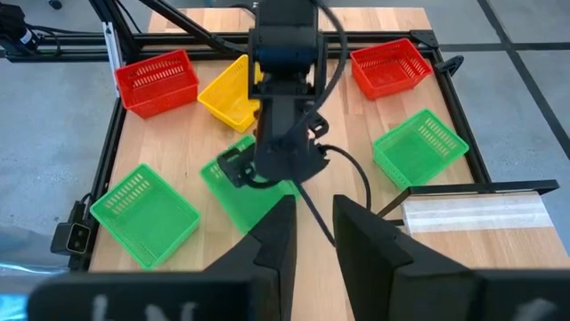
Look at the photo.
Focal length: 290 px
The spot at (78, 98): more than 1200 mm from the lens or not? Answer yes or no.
yes
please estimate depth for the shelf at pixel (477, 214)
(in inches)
Somewhere near 15.4 in.
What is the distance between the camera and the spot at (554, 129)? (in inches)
It's roughly 66.6 in from the lens.
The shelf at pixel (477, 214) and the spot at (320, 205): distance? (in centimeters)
~25.2 cm
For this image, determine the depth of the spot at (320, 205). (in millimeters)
Maybe 544 mm.
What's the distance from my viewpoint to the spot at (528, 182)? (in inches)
Around 15.6 in.
